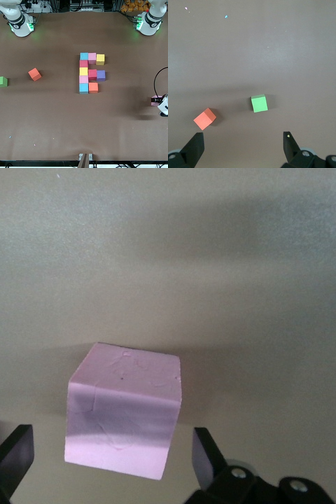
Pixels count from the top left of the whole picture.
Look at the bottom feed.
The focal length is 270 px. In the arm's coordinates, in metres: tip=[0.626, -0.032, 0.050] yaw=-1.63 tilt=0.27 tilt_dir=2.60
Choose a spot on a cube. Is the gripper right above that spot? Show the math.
Cube: pixel (123, 409)
Spot straight below the gripper: (113, 441)
Error right in the image ≈ 0.008 m
Error up in the image ≈ 0.024 m
Image right, in the arm's axes = (cos(yaw), sin(yaw)) = (cos(-1.63), sin(-1.63)) = (-0.059, -0.998)
Image up, in the arm's axes = (-sin(yaw), cos(yaw)) = (0.998, -0.059)
Move = error right * image right + error up * image up = 0.008 * (-0.059, -0.998) + 0.024 * (0.998, -0.059) = (0.023, -0.009) m
Target = tip + move = (0.626, -0.032) + (0.023, -0.009) = (0.649, -0.041) m
Length of the move = sqrt(0.023^2 + (-0.009)^2) = 0.025 m
Lined up (within 0.02 m)? 0.025 >= 0.02, so no
